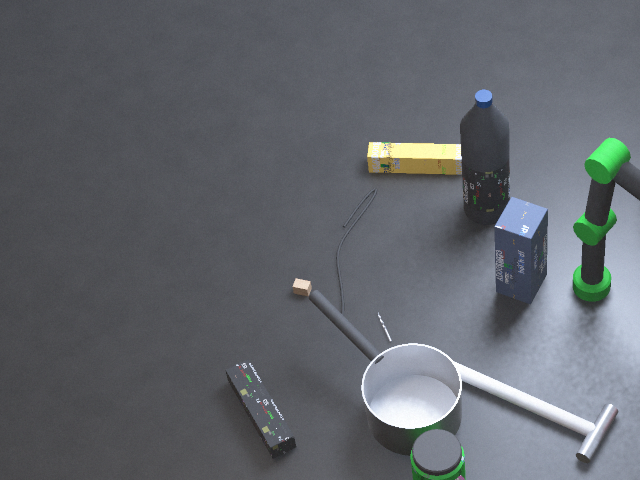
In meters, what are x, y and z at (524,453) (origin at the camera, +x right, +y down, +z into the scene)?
(0.347, 0.363, 2.799)

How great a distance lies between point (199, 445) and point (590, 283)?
2.472 feet

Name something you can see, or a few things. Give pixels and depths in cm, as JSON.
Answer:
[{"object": "hammer", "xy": [548, 411], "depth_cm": 281.7}, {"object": "box", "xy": [260, 409], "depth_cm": 285.9}]

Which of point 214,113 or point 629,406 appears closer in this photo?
point 629,406

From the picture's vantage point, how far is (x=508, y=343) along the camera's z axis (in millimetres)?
2938

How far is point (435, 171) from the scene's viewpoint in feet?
10.46

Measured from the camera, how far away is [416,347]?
2.85 metres

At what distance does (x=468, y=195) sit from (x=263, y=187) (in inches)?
16.39

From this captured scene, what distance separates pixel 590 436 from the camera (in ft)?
9.11

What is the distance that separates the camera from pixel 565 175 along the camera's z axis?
316.0cm

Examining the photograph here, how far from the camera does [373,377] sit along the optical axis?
2.86 meters

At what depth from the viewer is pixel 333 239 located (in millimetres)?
3121

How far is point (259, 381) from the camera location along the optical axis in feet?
9.50

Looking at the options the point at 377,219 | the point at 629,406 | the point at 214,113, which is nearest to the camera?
the point at 629,406

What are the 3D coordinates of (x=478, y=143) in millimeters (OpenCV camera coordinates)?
(281, -171, 2924)

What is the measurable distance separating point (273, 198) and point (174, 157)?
23.5cm

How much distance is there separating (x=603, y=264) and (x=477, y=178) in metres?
0.28

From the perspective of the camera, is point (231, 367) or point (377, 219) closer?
point (231, 367)
